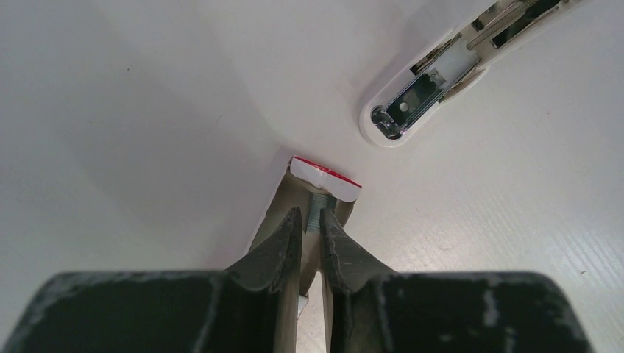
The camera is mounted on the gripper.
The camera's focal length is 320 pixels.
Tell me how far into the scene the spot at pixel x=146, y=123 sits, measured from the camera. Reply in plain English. The camera's distance to the spot at pixel x=146, y=123 comes out to 15.0 centimeters.
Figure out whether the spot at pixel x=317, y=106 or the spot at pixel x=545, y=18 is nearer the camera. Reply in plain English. Of the spot at pixel x=545, y=18 and the spot at pixel x=317, y=106, the shallower in depth is the spot at pixel x=545, y=18.
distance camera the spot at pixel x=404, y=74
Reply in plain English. Measured from the camera, the spot at pixel x=404, y=74 is 15.7 centimeters away.
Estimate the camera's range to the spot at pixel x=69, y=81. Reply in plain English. The depth of the spot at pixel x=69, y=81 is 14.5 centimeters.
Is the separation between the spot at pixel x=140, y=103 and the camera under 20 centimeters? yes
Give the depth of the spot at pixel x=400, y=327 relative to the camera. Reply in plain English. The spot at pixel x=400, y=327 is at a depth of 3.1 centimeters.
